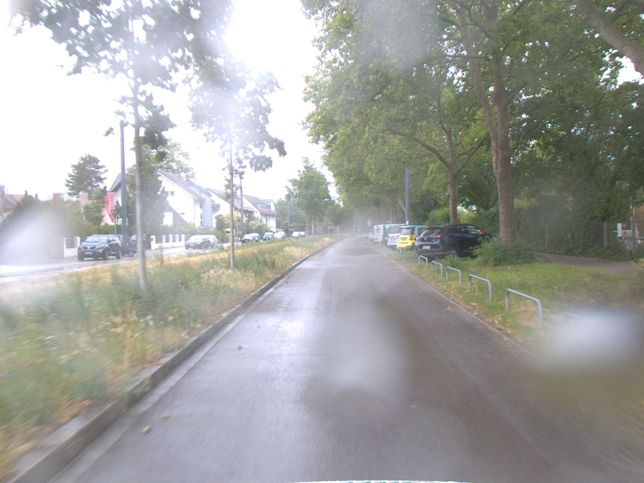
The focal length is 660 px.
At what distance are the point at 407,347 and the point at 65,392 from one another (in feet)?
13.9

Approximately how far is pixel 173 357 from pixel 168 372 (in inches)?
10.3

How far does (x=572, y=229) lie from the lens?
28003 mm

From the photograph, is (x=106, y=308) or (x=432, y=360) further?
(x=106, y=308)

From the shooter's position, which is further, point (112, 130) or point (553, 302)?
point (553, 302)

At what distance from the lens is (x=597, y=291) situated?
41.1ft

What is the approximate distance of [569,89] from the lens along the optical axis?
26.2m

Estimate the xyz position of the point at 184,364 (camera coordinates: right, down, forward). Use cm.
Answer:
(-158, 136, 772)

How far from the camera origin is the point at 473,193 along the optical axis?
46.3 metres

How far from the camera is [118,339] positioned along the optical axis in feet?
23.4

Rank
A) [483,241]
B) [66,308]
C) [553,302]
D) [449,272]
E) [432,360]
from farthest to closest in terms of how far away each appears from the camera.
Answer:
[483,241], [449,272], [553,302], [66,308], [432,360]

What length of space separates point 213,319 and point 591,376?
5.65m

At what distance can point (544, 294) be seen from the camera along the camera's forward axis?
1144 centimetres

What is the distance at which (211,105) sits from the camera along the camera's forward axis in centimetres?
1646

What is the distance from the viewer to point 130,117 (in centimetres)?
963

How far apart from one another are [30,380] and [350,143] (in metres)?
33.5

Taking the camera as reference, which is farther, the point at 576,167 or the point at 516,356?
the point at 576,167

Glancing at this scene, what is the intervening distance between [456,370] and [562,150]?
24.5 metres

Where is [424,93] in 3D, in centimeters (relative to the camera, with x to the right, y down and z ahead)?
(418, -577, 2683)

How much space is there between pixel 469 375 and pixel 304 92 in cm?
3165

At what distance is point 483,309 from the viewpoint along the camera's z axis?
1172 centimetres

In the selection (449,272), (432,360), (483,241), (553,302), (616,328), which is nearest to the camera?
(432,360)

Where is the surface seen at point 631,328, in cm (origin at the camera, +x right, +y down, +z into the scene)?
(371, 99, 774)
